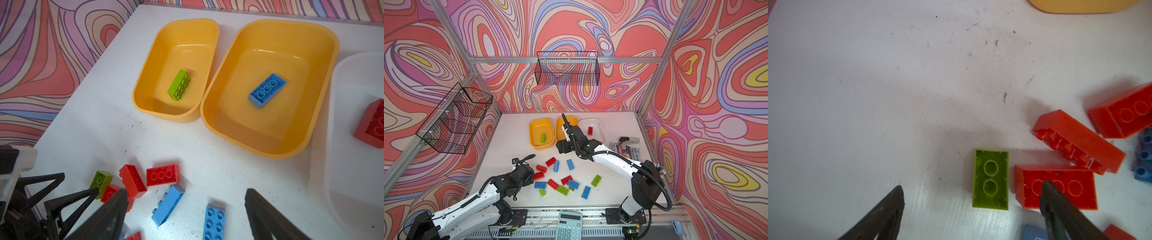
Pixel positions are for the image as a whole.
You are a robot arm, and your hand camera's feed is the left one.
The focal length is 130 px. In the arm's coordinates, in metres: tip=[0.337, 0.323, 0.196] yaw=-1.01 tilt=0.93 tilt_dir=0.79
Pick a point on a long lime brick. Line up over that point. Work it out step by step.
Long lime brick: at (178, 85)
Where the gripper would land: (211, 188)
Gap right in the picture ≈ -0.053 m
Gap up in the picture ≈ 0.202 m
Picture right, in the arm's axes = (cos(yaw), sin(yaw)) = (cos(-1.01), sin(-1.01)) = (0.532, -0.847)
Picture up, in the arm's axes = (-sin(yaw), cos(yaw)) = (0.847, 0.532)
Move = gap right × picture right + gap up × picture up = -0.053 × (0.532, -0.847) + 0.202 × (0.847, 0.532) = (0.143, 0.152) m
Goal = tip + move = (0.337, 0.323) + (0.143, 0.152) = (0.480, 0.475) m
Length of the move = √(0.143² + 0.152²) = 0.209 m
Lined up to begin with (within 0.02 m)? 0.209 ≥ 0.02, so no
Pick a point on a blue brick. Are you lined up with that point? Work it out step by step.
Blue brick: at (267, 90)
Where the gripper would land: (211, 188)
Gap right in the picture ≈ 0.128 m
Gap up in the picture ≈ 0.166 m
Picture right, in the arm's axes = (cos(yaw), sin(yaw)) = (cos(-1.01), sin(-1.01)) = (0.532, -0.847)
Picture up, in the arm's axes = (-sin(yaw), cos(yaw)) = (0.847, 0.532)
Move = gap right × picture right + gap up × picture up = 0.128 × (0.532, -0.847) + 0.166 × (0.847, 0.532) = (0.209, -0.020) m
Goal = tip + move = (0.337, 0.323) + (0.209, -0.020) = (0.546, 0.303) m
Length of the move = √(0.209² + (-0.020)²) = 0.210 m
Lined up (within 0.02 m)? 0.210 ≥ 0.02, so no
